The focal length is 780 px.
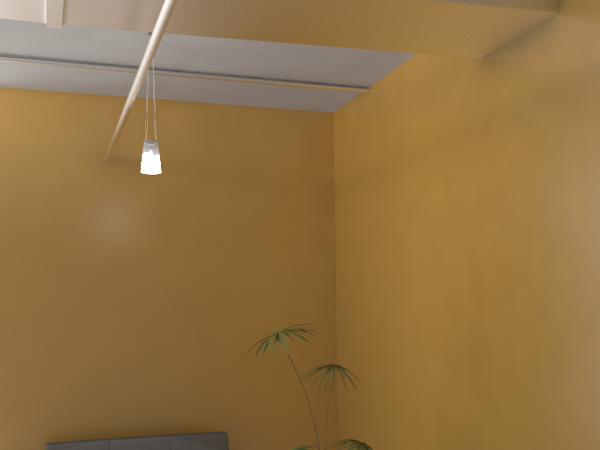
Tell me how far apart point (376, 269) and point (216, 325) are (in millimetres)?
1991

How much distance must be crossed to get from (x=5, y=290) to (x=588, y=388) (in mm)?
5935

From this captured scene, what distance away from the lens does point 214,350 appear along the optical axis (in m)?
8.81

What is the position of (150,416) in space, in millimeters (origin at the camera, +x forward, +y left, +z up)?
(8499, 1659, -2117)

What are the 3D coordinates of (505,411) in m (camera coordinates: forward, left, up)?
(5.86, -1.57, -1.44)

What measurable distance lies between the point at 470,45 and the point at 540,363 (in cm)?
246

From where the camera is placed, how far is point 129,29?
545 cm

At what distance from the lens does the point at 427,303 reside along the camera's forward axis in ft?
23.4

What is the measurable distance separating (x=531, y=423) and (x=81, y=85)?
5705 millimetres

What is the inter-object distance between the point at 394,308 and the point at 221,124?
3.05 m

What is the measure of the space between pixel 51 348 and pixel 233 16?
181 inches

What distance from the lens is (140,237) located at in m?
8.69

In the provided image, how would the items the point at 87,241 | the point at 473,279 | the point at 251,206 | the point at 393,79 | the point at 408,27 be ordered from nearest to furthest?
the point at 408,27, the point at 473,279, the point at 393,79, the point at 87,241, the point at 251,206

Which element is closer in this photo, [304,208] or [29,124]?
[29,124]

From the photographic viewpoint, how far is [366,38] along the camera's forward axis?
5.78m

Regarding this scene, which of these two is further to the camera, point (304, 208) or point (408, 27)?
point (304, 208)

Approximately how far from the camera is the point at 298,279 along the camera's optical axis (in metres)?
9.22

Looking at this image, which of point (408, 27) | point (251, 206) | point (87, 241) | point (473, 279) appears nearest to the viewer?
point (408, 27)

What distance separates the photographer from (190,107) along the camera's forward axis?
9.04 metres

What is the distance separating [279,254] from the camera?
9.18 meters

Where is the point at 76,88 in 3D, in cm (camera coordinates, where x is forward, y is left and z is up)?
(850, 241, 147)

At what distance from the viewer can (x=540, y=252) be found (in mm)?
5507

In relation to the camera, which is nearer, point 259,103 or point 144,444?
point 144,444
